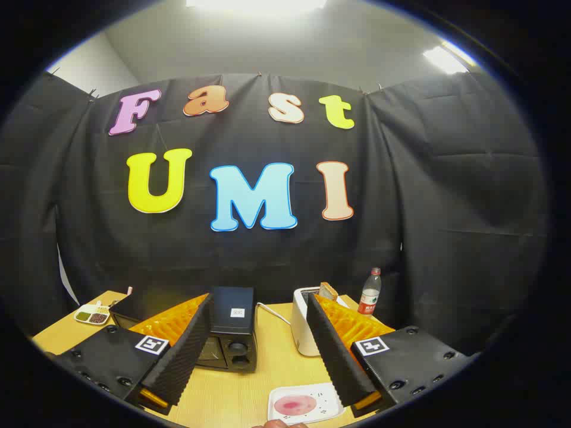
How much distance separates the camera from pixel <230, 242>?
I'd estimate 27.7 in.
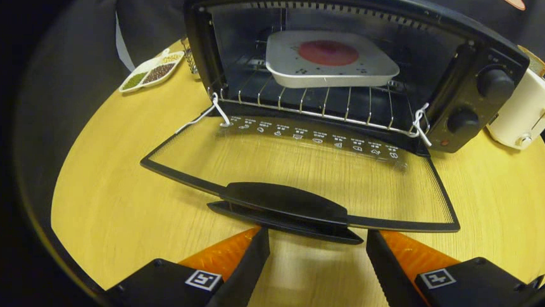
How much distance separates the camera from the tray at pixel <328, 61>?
I'd estimate 8.3 in.
